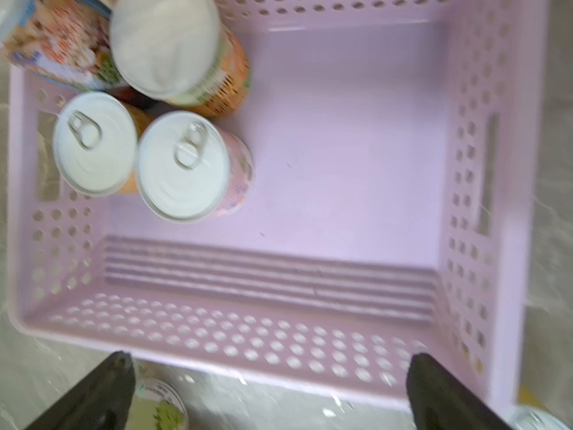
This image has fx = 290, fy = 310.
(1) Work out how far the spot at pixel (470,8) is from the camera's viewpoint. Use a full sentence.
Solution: The spot at pixel (470,8) has a depth from the camera of 20.9 centimetres.
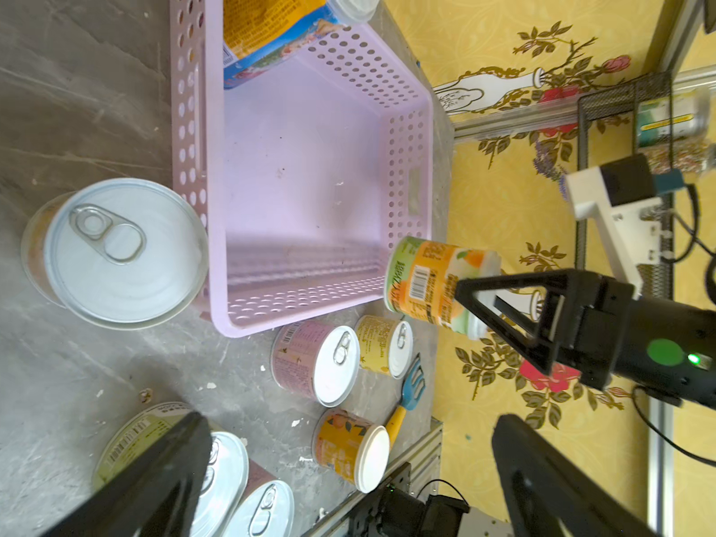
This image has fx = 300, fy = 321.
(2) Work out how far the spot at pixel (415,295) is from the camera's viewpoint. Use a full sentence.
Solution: The spot at pixel (415,295) has a depth from the camera of 27.2 centimetres.
